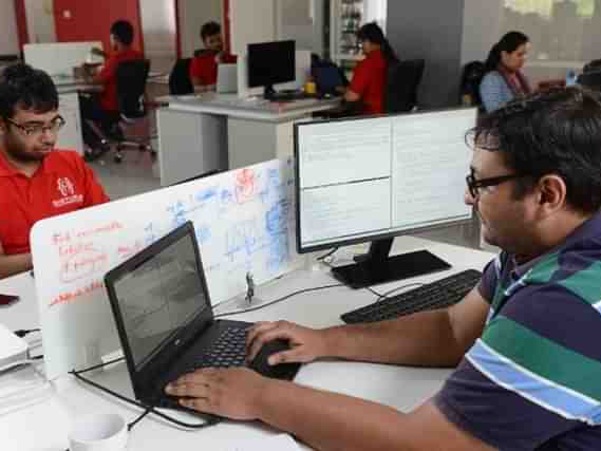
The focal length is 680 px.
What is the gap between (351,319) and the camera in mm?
1536

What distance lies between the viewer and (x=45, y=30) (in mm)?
9273

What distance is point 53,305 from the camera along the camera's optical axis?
125 centimetres

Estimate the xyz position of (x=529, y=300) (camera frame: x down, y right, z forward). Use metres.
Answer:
(0.10, 0.30, 0.89)

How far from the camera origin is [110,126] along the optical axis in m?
6.17

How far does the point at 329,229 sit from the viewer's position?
172 cm

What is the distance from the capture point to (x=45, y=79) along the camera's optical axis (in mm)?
2067

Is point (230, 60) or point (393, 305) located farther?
point (230, 60)

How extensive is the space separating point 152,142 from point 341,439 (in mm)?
6189

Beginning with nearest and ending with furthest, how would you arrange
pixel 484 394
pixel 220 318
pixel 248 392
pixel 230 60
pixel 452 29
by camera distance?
pixel 484 394, pixel 248 392, pixel 220 318, pixel 452 29, pixel 230 60

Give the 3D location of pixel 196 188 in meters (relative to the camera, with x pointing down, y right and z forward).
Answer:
(-0.08, -0.23, 1.52)

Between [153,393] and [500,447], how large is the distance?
0.61 metres

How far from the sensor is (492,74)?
465 cm

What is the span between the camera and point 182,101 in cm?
510

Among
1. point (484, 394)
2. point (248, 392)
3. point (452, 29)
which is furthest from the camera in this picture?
point (452, 29)

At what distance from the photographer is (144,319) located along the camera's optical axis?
1.22 m

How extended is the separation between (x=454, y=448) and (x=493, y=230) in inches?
13.6

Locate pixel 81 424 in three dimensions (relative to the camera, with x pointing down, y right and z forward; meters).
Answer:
(0.30, -0.33, 1.03)

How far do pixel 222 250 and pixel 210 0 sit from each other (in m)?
7.23

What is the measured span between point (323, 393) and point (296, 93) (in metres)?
4.43

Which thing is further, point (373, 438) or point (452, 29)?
point (452, 29)

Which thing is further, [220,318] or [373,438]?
[220,318]

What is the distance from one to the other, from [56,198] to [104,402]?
3.51 feet
